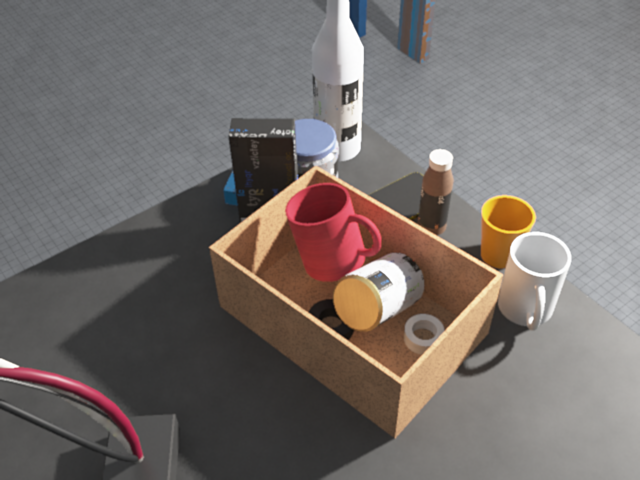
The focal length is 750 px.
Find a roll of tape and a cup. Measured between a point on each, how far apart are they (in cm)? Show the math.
Roll of tape: pixel (419, 324), depth ≈ 98.3 cm
Cup: pixel (505, 219), depth ≈ 106.3 cm
Gap in the image plane ≈ 19.2 cm
Depth gap = 106.3 - 98.3 = 8.0 cm
Total distance = √(gap in the image plane² + depth gap²) = √(19.2² + 8.0²) = 20.8 cm
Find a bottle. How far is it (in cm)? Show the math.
Location: (436, 193)
Opposite edges: (421, 190), (450, 194)
Span in pixels = √((450 - 421)² + (194 - 190)²) = 29 px
Physical span ≈ 4.2 cm
Depth = focal length × physical span / span in pixels = 750 × 4.2 / 29 = 108.6 cm
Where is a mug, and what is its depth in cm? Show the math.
Location: (533, 286)
Opposite edges: (516, 323), (547, 235)
Span in pixels = √((547 - 516)² + (323 - 235)²) = 93 px
Physical span ≈ 12.4 cm
Depth = focal length × physical span / span in pixels = 750 × 12.4 / 93 = 100.0 cm
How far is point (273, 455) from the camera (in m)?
0.875
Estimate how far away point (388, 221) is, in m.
0.986
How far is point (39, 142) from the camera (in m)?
2.680
